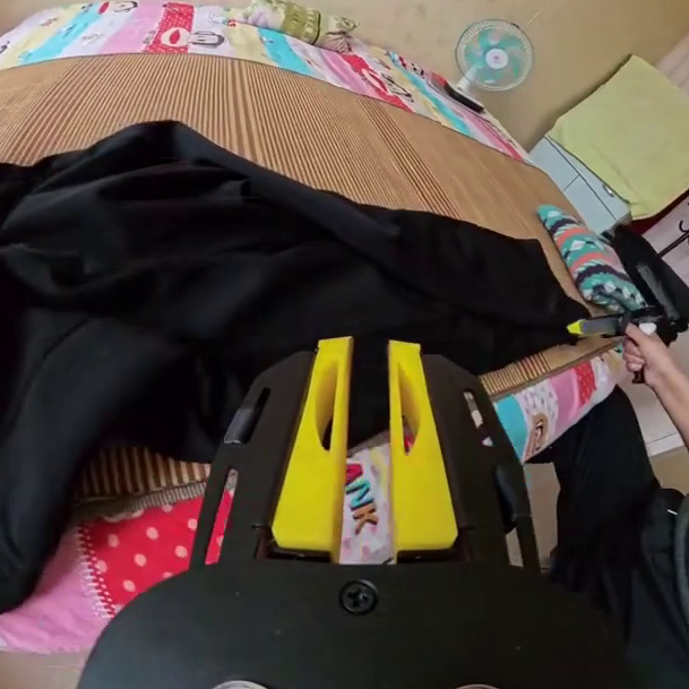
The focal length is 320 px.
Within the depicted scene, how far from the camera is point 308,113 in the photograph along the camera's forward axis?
1.668 feet

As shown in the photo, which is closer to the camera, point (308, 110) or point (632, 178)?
point (308, 110)

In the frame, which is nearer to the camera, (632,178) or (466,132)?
(466,132)

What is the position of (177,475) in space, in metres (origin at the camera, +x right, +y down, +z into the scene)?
(-0.111, 0.084, 0.184)

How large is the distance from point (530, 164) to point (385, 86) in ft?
2.179

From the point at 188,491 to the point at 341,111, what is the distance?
71.0 centimetres

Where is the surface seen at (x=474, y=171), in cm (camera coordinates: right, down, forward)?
(32.4, -44.6, 70.3)

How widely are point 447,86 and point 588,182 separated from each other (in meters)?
1.086

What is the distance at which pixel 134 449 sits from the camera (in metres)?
0.180

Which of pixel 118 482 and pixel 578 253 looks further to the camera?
pixel 578 253

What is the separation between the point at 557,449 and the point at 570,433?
0.143ft

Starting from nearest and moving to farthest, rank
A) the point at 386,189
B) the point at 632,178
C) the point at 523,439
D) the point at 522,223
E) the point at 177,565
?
1. the point at 177,565
2. the point at 523,439
3. the point at 386,189
4. the point at 522,223
5. the point at 632,178

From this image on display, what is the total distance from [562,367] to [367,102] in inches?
29.32

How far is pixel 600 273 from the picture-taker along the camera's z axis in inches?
22.86

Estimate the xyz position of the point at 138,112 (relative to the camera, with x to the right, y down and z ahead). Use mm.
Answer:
(-309, -335, 339)

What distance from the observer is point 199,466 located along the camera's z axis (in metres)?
0.192

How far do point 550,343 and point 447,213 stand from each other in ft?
0.936

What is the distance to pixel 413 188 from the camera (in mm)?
515

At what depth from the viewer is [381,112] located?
2.176ft

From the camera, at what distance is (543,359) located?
0.407m

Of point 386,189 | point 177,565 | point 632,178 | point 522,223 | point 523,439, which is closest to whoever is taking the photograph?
point 177,565

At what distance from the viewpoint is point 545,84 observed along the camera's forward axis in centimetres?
132.0

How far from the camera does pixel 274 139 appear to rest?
416mm
